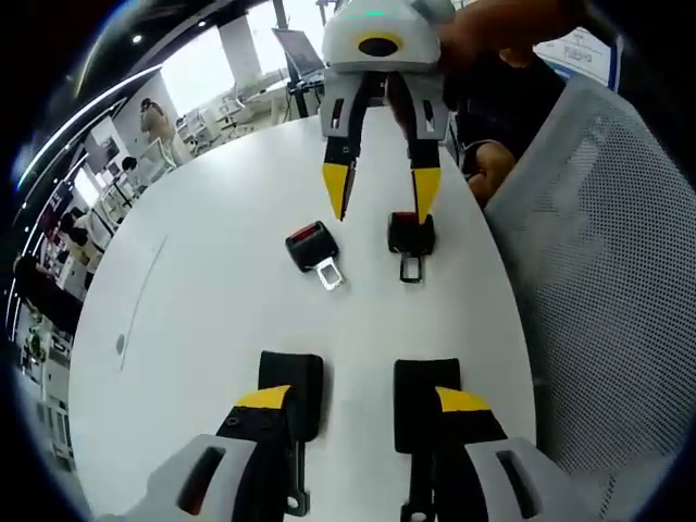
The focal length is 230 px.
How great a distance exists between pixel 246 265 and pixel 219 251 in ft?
0.217

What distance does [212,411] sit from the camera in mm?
170

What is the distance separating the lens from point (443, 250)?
0.234m

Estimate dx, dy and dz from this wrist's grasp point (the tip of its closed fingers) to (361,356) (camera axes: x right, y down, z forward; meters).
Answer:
(0.000, 0.009, 0.073)

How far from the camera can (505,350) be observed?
170mm

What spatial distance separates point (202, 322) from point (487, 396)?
306 millimetres

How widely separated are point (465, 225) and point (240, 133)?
376.4 centimetres

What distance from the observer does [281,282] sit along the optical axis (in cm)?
23.9

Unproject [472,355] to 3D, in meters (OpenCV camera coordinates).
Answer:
(0.100, 0.068, 0.175)

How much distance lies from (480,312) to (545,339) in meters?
0.078

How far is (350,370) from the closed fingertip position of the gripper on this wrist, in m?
0.071

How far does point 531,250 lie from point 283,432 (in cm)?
25.8

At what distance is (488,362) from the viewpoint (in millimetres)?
168

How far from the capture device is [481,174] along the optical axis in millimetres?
585

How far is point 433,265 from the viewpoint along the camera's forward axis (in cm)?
22.5

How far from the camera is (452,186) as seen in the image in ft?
0.943

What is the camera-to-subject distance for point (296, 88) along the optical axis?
547 millimetres

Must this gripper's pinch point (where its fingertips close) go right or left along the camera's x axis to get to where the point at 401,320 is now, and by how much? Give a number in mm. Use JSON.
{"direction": "right", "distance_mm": 36}

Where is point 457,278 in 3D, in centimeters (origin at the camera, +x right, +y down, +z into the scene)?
(9.9, 0.2, 21.4)

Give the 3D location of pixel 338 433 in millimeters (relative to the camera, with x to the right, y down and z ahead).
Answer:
(-15, 127, 156)

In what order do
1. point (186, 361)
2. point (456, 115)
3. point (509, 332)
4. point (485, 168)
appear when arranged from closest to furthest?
point (509, 332), point (186, 361), point (485, 168), point (456, 115)

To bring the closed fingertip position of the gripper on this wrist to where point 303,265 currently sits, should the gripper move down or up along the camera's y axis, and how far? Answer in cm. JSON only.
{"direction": "up", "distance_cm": 7.0}

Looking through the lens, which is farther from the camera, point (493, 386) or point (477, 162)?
point (477, 162)

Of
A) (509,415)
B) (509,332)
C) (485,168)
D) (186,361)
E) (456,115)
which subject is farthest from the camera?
(456,115)

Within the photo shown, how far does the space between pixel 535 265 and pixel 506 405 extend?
13.9 centimetres

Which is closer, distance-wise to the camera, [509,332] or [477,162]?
[509,332]

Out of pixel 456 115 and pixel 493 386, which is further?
pixel 456 115
